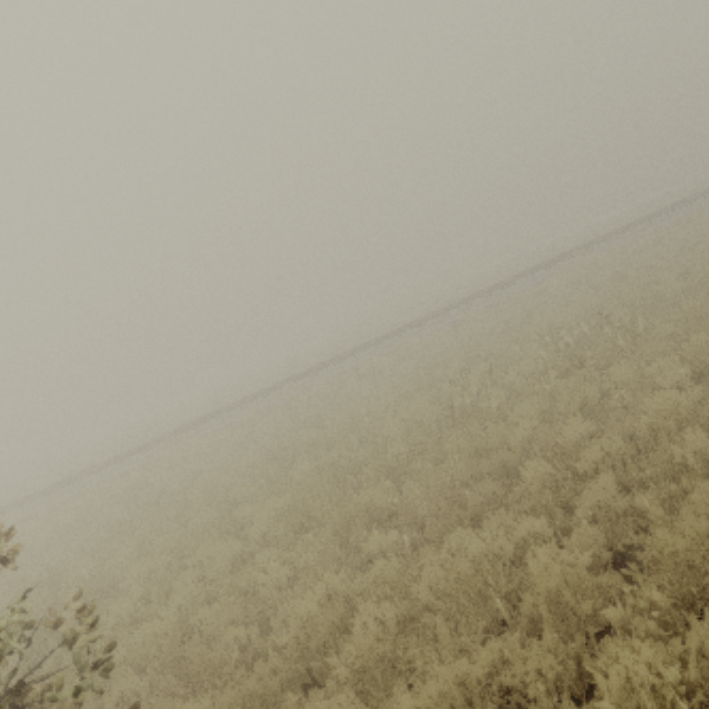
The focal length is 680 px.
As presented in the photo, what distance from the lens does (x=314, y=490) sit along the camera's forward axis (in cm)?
1226

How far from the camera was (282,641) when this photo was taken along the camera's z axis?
754 centimetres

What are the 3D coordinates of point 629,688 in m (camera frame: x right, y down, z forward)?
(1.73, 2.06, 4.76)

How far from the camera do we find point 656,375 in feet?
35.8

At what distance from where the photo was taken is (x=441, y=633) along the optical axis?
6224mm

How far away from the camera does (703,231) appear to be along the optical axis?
2369 cm

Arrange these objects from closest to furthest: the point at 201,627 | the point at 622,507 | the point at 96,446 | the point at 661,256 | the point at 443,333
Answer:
the point at 622,507 < the point at 201,627 < the point at 661,256 < the point at 443,333 < the point at 96,446

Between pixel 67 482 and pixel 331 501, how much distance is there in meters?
21.6

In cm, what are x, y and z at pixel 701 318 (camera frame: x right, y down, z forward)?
(595, -69, 1189)

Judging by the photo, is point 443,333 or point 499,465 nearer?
point 499,465

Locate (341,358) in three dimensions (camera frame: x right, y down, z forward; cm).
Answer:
(-60, 1, 3068)

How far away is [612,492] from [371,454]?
652 cm

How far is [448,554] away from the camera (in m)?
8.08

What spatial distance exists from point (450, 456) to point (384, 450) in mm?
1636

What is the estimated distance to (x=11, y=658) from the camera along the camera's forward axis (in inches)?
415

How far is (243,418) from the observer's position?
27.1 meters

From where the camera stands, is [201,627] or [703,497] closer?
[703,497]

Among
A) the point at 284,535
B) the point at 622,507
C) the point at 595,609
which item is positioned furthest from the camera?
the point at 284,535

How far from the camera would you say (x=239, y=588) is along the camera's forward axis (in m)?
10.0

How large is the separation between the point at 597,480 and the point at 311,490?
5479 millimetres

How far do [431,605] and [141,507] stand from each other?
12104mm

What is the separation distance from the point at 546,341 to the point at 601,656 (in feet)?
33.2

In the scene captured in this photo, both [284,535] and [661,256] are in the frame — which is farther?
[661,256]
